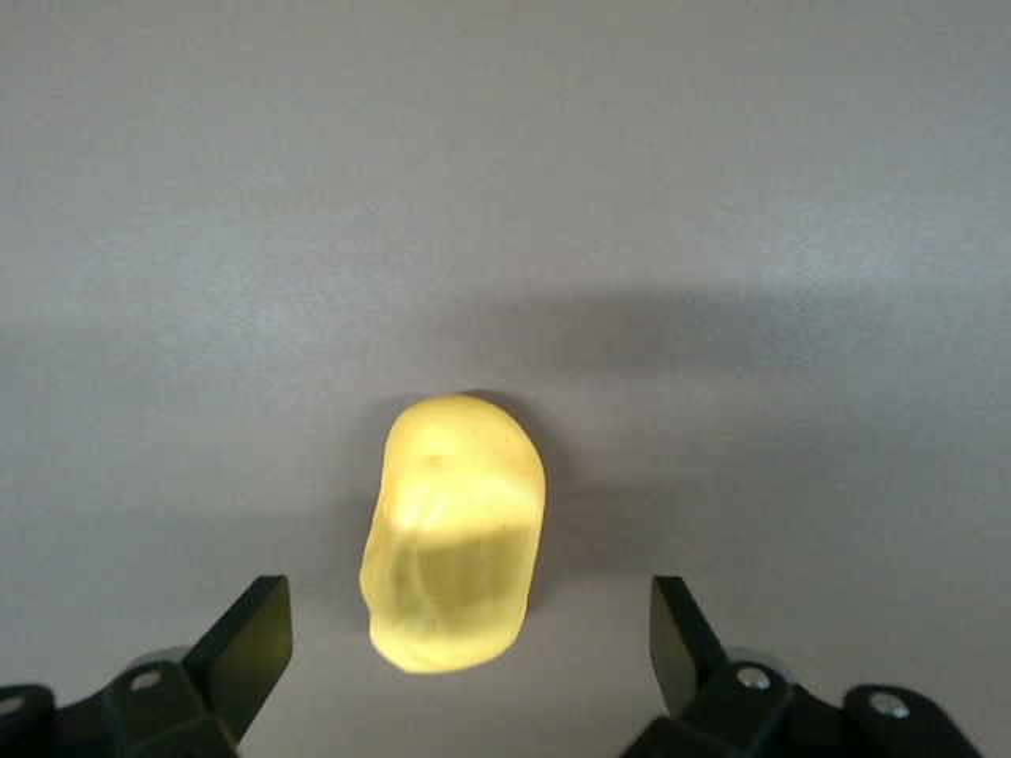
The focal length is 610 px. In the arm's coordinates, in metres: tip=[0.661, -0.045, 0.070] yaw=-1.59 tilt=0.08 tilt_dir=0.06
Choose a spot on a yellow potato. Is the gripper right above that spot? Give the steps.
Yellow potato: pixel (451, 548)
Where the gripper would land: (476, 590)
Gap right in the image ≈ -0.007 m
Gap up in the image ≈ 0.014 m
Image right, in the arm's axes = (cos(yaw), sin(yaw)) = (cos(-1.59), sin(-1.59)) = (-0.019, -1.000)
Image up, in the arm's axes = (-sin(yaw), cos(yaw)) = (1.000, -0.019)
Move = gap right × image right + gap up × image up = -0.007 × (-0.019, -1.000) + 0.014 × (1.000, -0.019) = (0.014, 0.007) m
Target = tip + move = (0.661, -0.045) + (0.014, 0.007) = (0.675, -0.038) m
Distance to move = √(0.014² + 0.007²) = 0.016 m
Lined up (within 0.02 m)? 0.016 < 0.02, so yes
